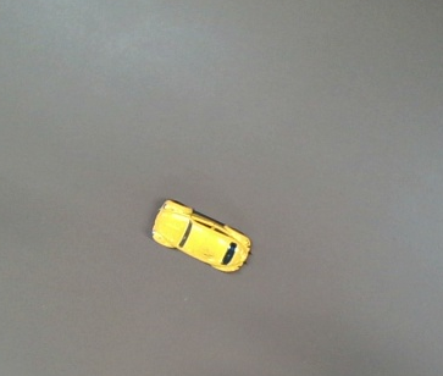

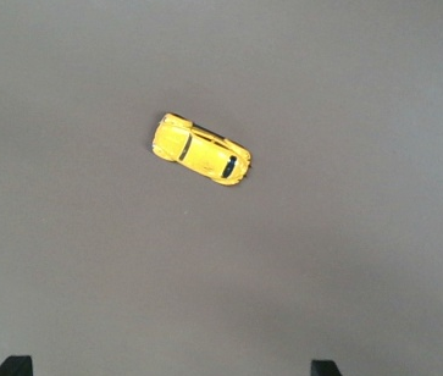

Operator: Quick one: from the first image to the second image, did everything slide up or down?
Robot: up
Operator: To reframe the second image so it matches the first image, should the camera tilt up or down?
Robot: up
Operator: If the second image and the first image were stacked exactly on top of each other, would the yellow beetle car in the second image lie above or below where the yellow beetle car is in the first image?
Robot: above
